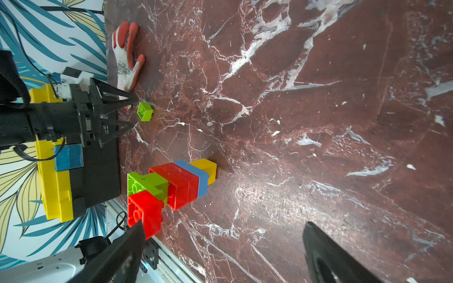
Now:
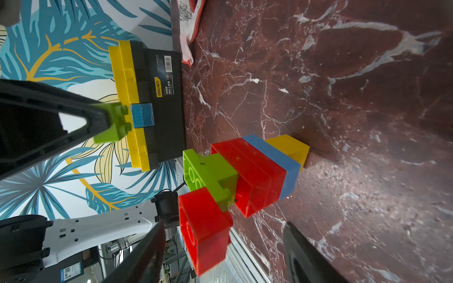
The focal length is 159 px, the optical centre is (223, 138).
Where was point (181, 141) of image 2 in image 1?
[115, 181]
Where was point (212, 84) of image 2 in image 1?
[149, 125]
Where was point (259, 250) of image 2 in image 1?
[196, 262]
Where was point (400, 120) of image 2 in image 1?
[248, 143]
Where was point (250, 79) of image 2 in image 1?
[179, 123]
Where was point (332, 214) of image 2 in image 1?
[234, 205]
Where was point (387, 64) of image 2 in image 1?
[240, 118]
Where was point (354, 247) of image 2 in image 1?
[246, 222]
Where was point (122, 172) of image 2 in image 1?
[25, 233]
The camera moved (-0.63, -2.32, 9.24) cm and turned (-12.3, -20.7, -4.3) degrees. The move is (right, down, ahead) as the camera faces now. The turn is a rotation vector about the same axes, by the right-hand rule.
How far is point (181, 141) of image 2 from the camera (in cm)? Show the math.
Match in image 1: (115, 181)
Lens distortion: small
With the camera's turn undone = (115, 181) rotated by (12.3, 20.7, 4.3) degrees = (185, 137)
Shift in x = 185 - 181 = 4 px, too small to triangulate
Depth by eye: about 56.0 cm
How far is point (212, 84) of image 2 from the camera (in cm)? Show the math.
Match in image 1: (149, 125)
Lens distortion: small
With the camera's turn undone = (149, 125) rotated by (12.3, 20.7, 4.3) degrees = (212, 89)
Shift in y = 89 - 84 = 5 px, too small to triangulate
Depth by eye: about 34.1 cm
